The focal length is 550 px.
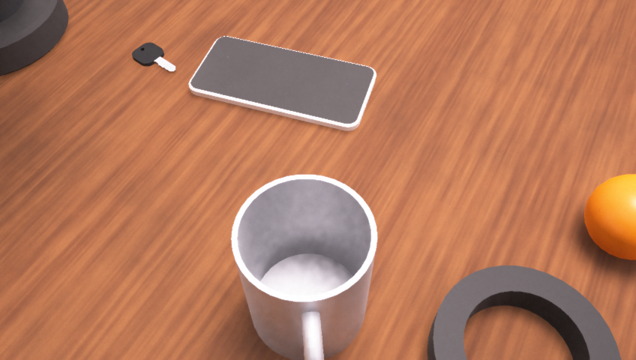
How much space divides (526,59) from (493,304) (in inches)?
10.22

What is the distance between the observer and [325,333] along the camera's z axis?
320mm

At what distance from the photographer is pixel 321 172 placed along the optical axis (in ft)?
1.463

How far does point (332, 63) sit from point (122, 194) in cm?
22.0

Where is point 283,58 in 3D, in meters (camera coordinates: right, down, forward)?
(-0.032, -0.114, 0.513)

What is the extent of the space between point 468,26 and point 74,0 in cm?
41.1

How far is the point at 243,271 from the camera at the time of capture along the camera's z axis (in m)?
0.287

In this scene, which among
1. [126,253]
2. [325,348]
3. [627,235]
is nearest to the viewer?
[325,348]

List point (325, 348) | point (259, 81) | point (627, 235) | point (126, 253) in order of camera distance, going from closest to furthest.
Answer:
1. point (325, 348)
2. point (627, 235)
3. point (126, 253)
4. point (259, 81)

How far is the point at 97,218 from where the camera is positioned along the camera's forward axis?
1.384 feet

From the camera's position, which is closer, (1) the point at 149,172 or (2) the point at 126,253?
(2) the point at 126,253

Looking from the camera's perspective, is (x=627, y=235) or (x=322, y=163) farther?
(x=322, y=163)

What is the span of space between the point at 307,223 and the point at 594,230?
0.202m

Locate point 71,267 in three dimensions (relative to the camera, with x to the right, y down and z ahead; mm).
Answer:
(-179, 63, 398)

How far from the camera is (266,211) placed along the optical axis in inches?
13.19

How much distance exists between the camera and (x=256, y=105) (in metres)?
0.480

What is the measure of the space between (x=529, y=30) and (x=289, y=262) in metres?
0.346

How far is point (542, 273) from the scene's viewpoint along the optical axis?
366 millimetres

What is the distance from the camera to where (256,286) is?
0.283m

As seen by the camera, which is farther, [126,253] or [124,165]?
[124,165]

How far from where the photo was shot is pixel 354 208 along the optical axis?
322 mm

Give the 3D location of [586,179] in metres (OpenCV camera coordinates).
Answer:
(0.216, 0.000, 0.440)

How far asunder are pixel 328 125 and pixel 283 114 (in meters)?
0.041
